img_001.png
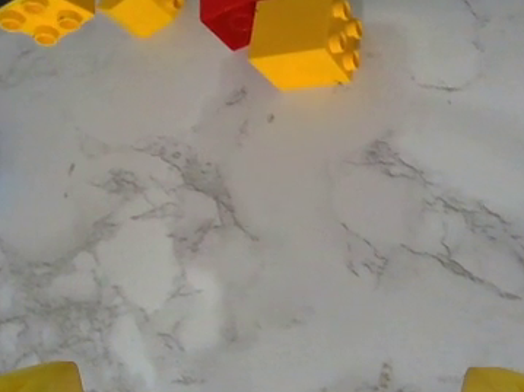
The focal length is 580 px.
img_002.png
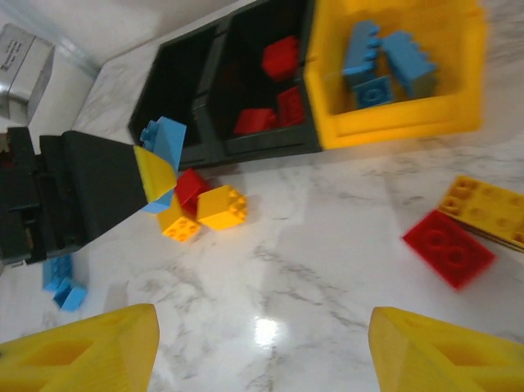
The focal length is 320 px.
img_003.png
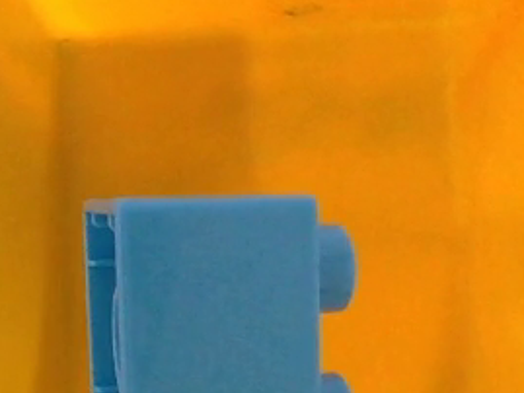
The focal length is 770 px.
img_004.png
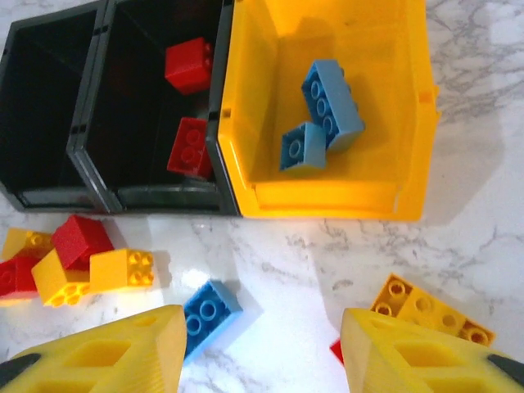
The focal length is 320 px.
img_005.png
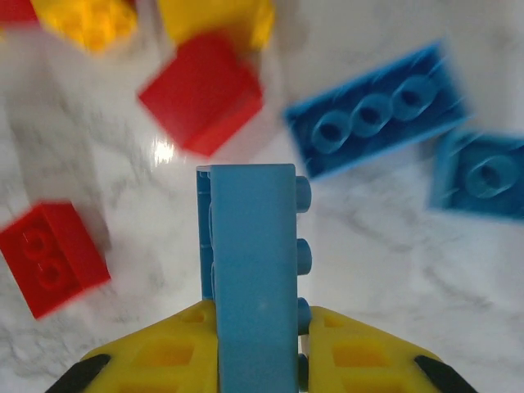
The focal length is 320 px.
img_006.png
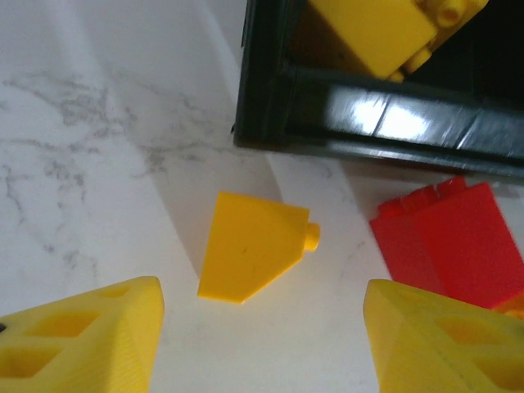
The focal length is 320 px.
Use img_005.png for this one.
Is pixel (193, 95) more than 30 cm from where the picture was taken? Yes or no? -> No.
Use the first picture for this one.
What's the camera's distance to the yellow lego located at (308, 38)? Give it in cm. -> 24.4
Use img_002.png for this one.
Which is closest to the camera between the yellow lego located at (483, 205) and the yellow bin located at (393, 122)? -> yellow lego
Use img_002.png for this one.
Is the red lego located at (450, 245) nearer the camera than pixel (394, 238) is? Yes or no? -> Yes.
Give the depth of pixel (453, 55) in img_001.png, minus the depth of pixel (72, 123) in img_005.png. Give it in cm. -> 7.1
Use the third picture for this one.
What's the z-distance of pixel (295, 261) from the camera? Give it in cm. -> 6.9
